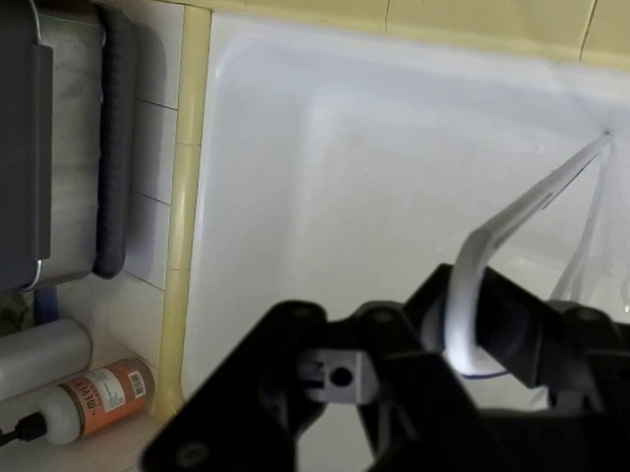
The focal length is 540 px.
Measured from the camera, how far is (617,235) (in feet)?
1.68

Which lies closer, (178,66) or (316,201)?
(178,66)

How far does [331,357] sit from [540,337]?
0.161 feet

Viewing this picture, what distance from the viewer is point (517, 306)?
0.13m

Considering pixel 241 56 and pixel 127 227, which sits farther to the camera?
pixel 127 227

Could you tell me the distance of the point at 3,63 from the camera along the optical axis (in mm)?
511

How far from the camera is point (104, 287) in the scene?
2.485 feet

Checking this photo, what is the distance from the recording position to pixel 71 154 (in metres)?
0.59

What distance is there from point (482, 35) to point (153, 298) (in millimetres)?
506

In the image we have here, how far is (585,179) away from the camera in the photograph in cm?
52.3

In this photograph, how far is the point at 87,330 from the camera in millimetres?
800

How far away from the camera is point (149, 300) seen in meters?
0.70

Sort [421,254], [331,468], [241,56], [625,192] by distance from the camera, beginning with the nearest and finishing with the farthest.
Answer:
[331,468], [625,192], [241,56], [421,254]

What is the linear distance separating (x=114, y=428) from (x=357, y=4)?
58.5cm

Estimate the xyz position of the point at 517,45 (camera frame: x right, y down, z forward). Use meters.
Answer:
(0.144, -0.136, 0.370)

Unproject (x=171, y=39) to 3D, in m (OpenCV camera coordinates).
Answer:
(-0.157, -0.217, 0.607)

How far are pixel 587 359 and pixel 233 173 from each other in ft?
1.94

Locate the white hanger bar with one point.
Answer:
(467, 293)
